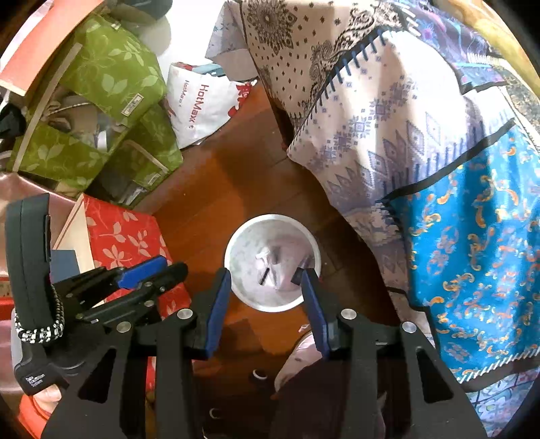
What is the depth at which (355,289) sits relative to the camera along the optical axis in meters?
0.508

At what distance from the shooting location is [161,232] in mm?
699

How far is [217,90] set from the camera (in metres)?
0.587

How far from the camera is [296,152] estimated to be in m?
0.226

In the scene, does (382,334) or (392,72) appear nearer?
(382,334)

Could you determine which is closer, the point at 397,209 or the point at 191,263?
the point at 397,209

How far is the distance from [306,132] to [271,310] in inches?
12.06

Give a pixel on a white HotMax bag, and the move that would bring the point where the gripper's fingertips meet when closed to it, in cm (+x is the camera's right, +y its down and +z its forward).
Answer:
(203,101), offset (-20.4, -44.4, 46.4)

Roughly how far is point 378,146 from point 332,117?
0.046 m

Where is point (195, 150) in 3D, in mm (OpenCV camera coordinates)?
(-257, -276, 728)

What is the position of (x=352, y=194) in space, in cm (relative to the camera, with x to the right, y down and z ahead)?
(9.0, -2.9, 19.6)

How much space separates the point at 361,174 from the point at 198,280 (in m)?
0.591

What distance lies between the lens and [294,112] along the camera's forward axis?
23.0 centimetres

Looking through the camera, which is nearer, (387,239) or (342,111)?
(342,111)

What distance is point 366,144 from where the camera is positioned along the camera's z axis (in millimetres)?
148

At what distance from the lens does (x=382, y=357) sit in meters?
0.062

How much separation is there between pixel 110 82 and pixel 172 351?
0.488 meters

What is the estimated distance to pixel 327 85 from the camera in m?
0.139
